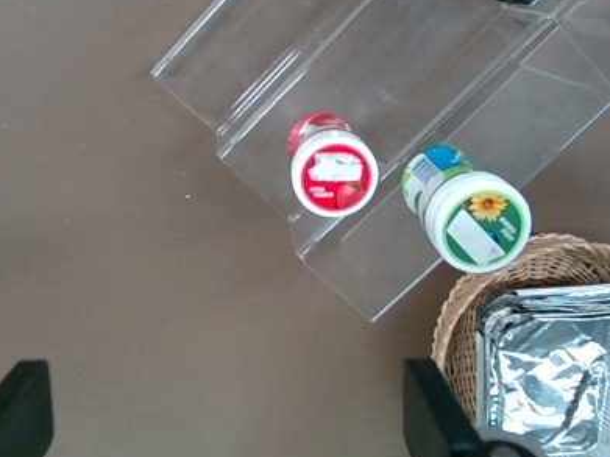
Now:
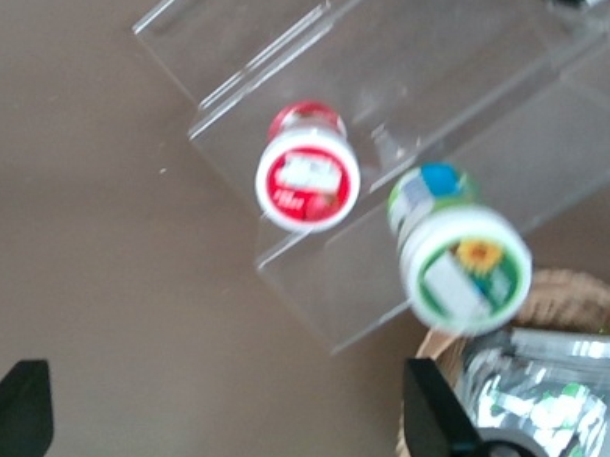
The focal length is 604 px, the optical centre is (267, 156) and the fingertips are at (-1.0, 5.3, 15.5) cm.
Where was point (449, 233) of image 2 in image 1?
[461, 193]
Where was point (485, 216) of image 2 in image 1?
[487, 176]
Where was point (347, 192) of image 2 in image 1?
[369, 178]
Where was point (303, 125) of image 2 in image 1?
[322, 130]
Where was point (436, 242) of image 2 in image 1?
[452, 202]
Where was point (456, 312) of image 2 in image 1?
[477, 256]
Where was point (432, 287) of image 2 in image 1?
[455, 239]
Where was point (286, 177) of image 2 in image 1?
[317, 173]
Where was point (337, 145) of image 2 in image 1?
[355, 142]
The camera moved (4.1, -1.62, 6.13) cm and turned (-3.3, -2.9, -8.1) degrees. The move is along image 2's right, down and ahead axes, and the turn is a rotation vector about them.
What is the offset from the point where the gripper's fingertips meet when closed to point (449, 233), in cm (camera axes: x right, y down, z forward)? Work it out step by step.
Same point in image 1: (461, 193)
Lens distortion: small
Without the rotation = (461, 193) rotated by (3.3, 2.9, 8.1) degrees = (490, 188)
Shift in y = 188 - 233 = -45 px
Pixels from centre = 188 - 156 = 32 px
Depth = (focal length · move down - pixels from centre · move ahead) / shift = (604 · (-1.62) - 32 · 6.13) / (-45) = (-978.48 - 196.16) / (-45) = -1174.64 / (-45) = 26.1 cm
Right of the camera = (x - centre x) · depth / focal length = (449 - 267) · 26.1 / 604 = 7.9 cm
Down from the camera = (y - centre y) · depth / focal length = (233 - 156) · 26.1 / 604 = 3.3 cm
Offset = (right, down, depth) - fingertips = (7.9, 3.3, 26.1) - (-1.0, 5.3, 15.5) = (8.9, -2.0, 10.6) cm
Between the fingers? no
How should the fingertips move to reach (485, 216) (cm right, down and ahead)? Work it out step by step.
Same point in image 1: (487, 176)
Lens distortion: small
Without the rotation = (487, 176) rotated by (3.3, 2.9, 8.1) degrees = (519, 175)
Shift in y = 175 - 216 = -41 px
Pixels from centre = 175 - 156 = 19 px
Depth = (focal length · move down - pixels from centre · move ahead) / shift = (604 · (-1.62) - 19 · 6.13) / (-41) = (-978.48 - 116.47) / (-41) = -1094.95 / (-41) = 26.7 cm
Right of the camera = (x - centre x) · depth / focal length = (485 - 267) · 26.7 / 604 = 9.6 cm
Down from the camera = (y - centre y) · depth / focal length = (216 - 156) · 26.7 / 604 = 2.7 cm
Offset = (right, down, depth) - fingertips = (9.6, 2.7, 26.7) - (-1.0, 5.3, 15.5) = (10.6, -2.6, 11.2) cm
Between the fingers? no
